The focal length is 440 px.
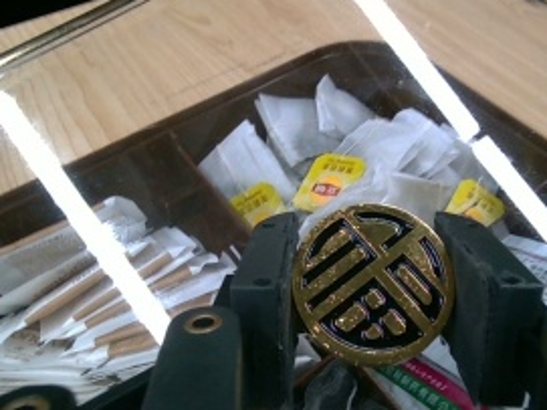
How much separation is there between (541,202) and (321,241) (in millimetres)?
147

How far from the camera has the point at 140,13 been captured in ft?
1.24

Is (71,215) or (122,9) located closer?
(71,215)

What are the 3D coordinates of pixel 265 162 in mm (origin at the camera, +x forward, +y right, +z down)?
(207, -3, -20)

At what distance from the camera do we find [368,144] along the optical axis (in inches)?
7.98

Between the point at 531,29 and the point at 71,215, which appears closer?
the point at 71,215

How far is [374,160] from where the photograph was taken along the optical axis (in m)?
0.19

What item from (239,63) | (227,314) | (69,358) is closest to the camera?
(227,314)

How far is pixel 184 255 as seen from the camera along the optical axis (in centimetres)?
19.4

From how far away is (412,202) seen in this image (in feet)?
0.60

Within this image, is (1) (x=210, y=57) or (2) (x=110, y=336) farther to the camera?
(1) (x=210, y=57)

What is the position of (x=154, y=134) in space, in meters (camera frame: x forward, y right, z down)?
(0.205, -0.052, -0.031)

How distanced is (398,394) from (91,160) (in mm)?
158

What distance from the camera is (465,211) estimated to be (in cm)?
20.1

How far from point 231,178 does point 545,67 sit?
0.26 m

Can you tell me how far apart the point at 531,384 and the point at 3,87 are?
14.42 inches

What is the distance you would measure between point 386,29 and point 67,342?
310 millimetres

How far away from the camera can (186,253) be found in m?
0.20

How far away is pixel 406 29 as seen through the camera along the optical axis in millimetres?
346

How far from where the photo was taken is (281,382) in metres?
0.07

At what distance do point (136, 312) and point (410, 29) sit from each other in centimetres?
29.8

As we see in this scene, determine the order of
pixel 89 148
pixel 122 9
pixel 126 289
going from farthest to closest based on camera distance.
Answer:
pixel 122 9, pixel 89 148, pixel 126 289

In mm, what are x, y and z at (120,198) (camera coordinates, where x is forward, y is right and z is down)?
(194, -64, -2)
